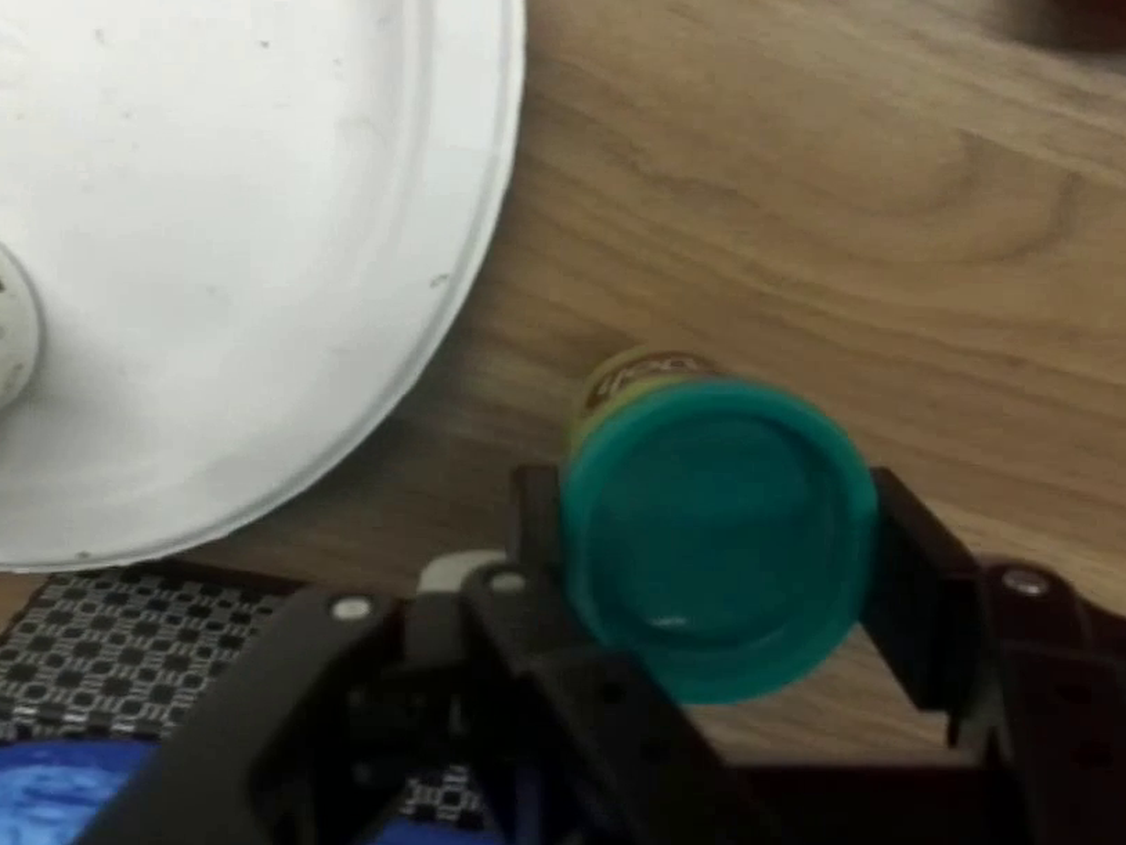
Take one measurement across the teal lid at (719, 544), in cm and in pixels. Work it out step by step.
Real span ≈ 4.8 cm
Opposite edges: (719, 379), (719, 701)
Span in the image = 701 - 379 = 322 px
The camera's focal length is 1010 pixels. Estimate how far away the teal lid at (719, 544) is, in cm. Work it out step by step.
Depth = focal length * real span / span in the image = 1010 * 4.8 / 322 = 15.1 cm
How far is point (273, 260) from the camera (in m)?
0.212
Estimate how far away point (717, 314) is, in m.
0.220
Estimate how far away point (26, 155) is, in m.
0.206
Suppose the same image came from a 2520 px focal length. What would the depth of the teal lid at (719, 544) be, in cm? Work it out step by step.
Depth = focal length * real span / span in the image = 2520 * 4.8 / 322 = 37.6 cm
